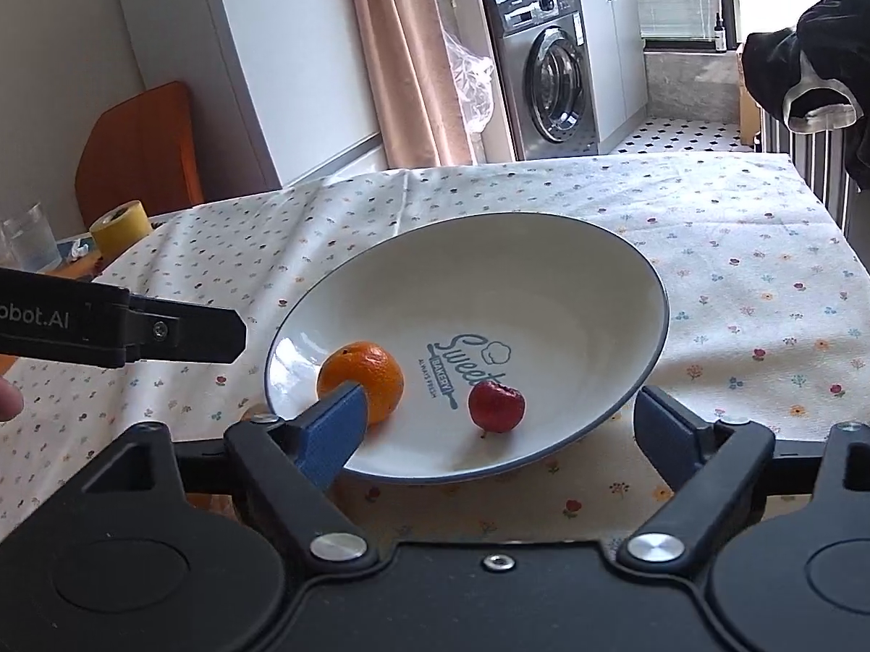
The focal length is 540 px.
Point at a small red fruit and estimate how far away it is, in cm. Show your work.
Location: (496, 405)
Endpoints: (467, 406), (526, 406)
Span in pixels = 526 - 467 = 59 px
True span ≈ 2.6 cm
Depth = focal length · true span / span in pixels = 540 · 2.6 / 59 = 23.8 cm
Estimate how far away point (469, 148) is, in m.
1.45
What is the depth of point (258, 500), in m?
0.07
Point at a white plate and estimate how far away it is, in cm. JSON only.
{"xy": [592, 247], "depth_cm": 31.1}
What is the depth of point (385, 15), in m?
1.18
